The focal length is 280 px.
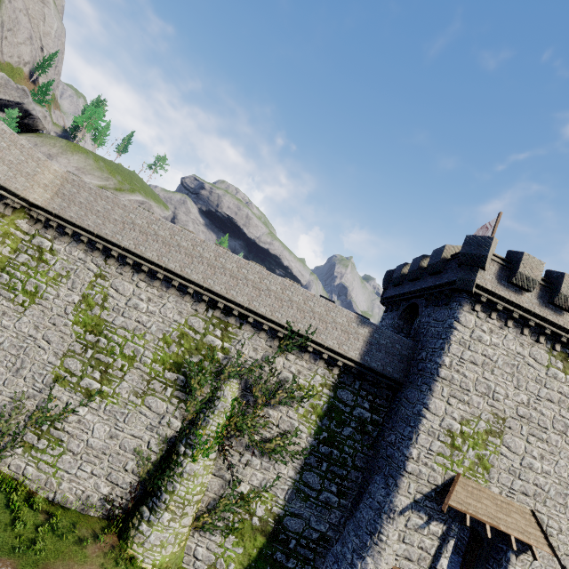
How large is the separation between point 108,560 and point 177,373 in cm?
847

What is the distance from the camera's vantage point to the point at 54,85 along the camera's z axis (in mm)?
72250

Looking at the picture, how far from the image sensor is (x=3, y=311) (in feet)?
53.0

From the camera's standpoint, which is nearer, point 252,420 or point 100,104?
point 252,420

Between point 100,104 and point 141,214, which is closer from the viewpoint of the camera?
point 141,214

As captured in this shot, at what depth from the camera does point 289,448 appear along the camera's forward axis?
54.1 ft

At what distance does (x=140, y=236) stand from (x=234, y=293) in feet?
21.6

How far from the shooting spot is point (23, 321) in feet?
53.0

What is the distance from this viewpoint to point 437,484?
14.1 metres

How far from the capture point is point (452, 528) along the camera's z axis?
541 inches

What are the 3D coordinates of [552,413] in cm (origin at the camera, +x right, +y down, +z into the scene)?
(1438, 694, 1526)

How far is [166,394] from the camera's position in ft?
53.5

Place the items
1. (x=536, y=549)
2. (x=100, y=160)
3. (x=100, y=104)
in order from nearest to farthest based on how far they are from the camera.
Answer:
(x=536, y=549), (x=100, y=160), (x=100, y=104)

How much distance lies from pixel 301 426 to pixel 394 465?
5.18 m

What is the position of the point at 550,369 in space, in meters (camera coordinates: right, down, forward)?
(14.64, 4.67, 15.64)

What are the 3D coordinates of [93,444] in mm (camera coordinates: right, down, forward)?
(-10432, 8778, 15562)

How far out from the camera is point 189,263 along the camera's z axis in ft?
56.0

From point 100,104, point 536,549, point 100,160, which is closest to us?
point 536,549

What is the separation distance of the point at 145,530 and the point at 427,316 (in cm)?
1943

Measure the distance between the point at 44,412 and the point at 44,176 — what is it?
13.3 m

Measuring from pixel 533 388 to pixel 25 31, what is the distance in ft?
346

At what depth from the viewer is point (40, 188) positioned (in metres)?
16.6

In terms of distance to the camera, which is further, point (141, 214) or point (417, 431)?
point (141, 214)
